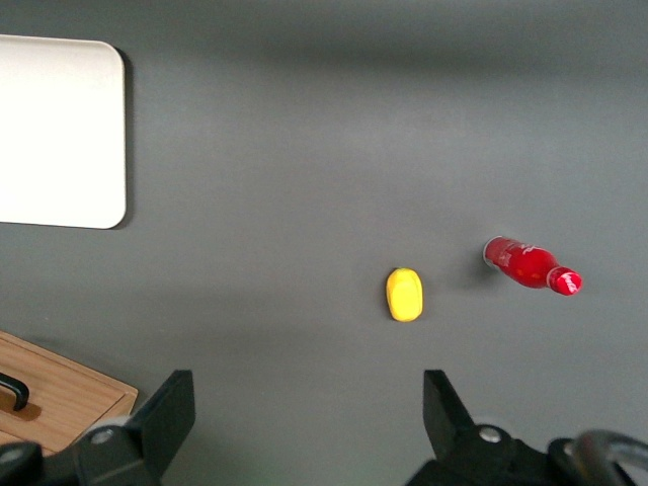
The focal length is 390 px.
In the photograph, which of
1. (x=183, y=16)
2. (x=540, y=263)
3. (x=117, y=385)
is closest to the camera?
(x=540, y=263)

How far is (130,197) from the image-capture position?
583 mm

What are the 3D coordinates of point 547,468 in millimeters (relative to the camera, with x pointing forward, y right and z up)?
(89, 51, -52)

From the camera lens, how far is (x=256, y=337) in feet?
2.01

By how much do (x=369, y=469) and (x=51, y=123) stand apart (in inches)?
28.85

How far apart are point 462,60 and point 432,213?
21.8cm

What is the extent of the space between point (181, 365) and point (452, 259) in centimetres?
45.5

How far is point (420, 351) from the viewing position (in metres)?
0.61

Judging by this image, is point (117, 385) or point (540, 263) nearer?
point (540, 263)

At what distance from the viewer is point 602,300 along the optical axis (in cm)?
59.3

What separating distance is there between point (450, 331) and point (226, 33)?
54.9 cm

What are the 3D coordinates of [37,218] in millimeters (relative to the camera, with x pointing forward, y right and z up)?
(589, -444, 38)

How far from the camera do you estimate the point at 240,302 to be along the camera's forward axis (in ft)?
1.98

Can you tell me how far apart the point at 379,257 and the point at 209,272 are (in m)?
0.26

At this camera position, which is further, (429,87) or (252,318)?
(252,318)

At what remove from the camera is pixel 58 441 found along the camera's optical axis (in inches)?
18.81

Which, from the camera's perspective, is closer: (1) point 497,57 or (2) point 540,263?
(2) point 540,263

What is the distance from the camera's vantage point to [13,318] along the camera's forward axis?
0.61m

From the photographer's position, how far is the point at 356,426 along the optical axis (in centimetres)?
63.2

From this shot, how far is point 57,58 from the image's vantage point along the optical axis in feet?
1.82

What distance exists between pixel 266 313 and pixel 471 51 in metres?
0.48

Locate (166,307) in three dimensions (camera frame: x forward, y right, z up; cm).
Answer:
(60.7, -25.3, -10.0)

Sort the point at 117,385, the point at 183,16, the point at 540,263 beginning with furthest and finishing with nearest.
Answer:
the point at 117,385, the point at 183,16, the point at 540,263
